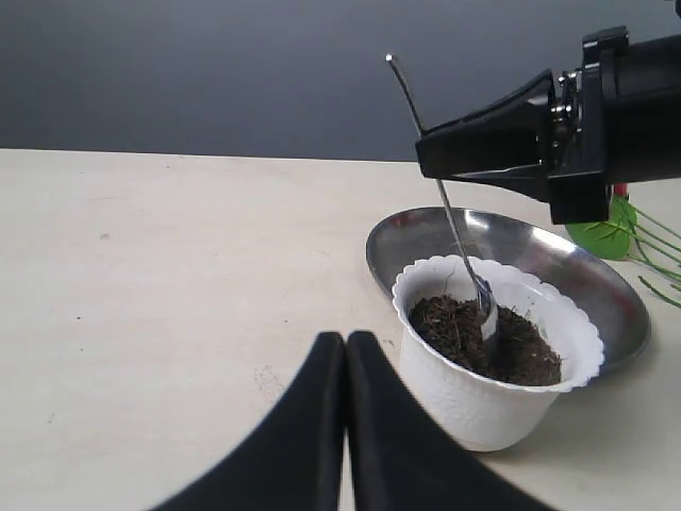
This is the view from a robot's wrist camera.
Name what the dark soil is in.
A white pot with a scalloped rim.
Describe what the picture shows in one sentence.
A black robotic gripper holds a metal utensil with its tip in a white scalloped pot of dark soil, with a metal bowl and some greenery nearby on a pale tabletop.
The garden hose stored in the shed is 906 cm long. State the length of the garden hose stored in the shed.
906 cm
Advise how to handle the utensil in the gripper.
Keep a firm grip on its handle and lift it slowly so that no soil spills.
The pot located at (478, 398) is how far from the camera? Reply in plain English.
The depth of the pot located at (478, 398) is 30.0 cm.
